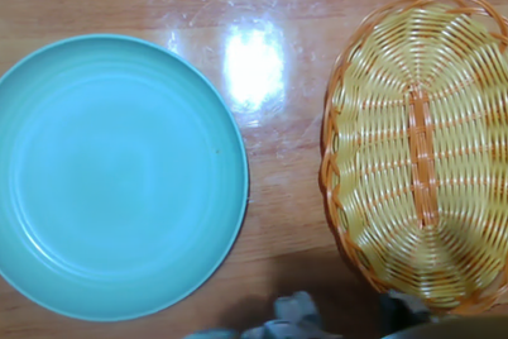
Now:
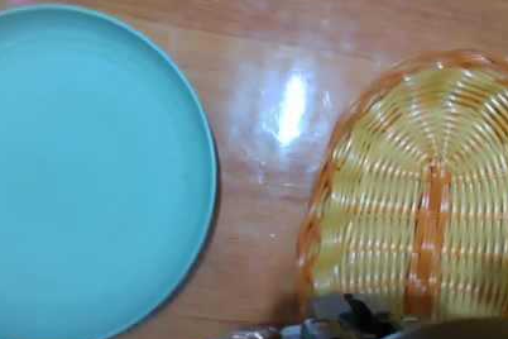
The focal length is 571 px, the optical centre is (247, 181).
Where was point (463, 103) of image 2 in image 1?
[424, 35]
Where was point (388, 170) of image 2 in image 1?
[377, 103]
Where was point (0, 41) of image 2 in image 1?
[36, 77]
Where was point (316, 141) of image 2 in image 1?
[313, 94]
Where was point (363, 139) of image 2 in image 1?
[352, 84]
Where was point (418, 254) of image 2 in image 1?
[416, 164]
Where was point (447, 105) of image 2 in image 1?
[412, 39]
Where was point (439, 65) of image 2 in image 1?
[399, 10]
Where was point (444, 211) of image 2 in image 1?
[428, 125]
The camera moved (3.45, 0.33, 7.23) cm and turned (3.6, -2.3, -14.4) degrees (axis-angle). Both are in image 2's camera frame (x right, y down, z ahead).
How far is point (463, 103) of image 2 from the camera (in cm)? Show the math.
Same point in image 1: (424, 35)
Lens distortion: small
With the camera's turn undone = (424, 35) rotated by (-3.6, 2.3, 14.4) degrees = (474, 122)
Disparity in y = 122 - 103 = 19 px
Pixels from centre = 122 - 181 = -59 px
Depth = (focal length * move down - pixels from centre * move ahead) / disparity = (571 * 0.33 - (-59) * 7.23) / 19 = (188.43 - (-426.57)) / 19 = 615 / 19 = 32.4 cm
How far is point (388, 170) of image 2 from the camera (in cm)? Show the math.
Same point in image 1: (377, 103)
Lens distortion: small
With the camera's turn undone = (377, 103) rotated by (-3.6, 2.3, 14.4) degrees = (411, 176)
Disparity in x = 411 - 388 = 23 px
Pixels from centre = 411 - 247 = 164 px
Depth = (focal length * move right - pixels from centre * move ahead) / disparity = (571 * 3.45 - 164 * 7.23) / 23 = (1969.95 - 1185.72) / 23 = 784.23 / 23 = 34.1 cm
